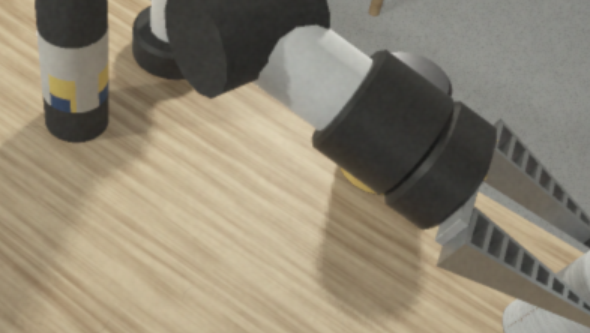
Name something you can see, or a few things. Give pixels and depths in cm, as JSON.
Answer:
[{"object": "bottle", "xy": [72, 27], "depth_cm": 71.8}]

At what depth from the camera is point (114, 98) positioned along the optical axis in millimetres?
864

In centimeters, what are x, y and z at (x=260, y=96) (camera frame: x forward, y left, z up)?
(89.4, 3.4, 6.7)

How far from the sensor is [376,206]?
0.826 meters

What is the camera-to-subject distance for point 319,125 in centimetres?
52.7

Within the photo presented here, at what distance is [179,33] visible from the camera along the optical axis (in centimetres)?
52.2

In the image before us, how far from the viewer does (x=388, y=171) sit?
1.694ft

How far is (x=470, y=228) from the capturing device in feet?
1.658

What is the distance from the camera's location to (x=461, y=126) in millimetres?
524

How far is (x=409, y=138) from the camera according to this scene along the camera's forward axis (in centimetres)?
50.8

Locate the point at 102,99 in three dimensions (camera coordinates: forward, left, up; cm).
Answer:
(80.1, 17.0, 6.0)
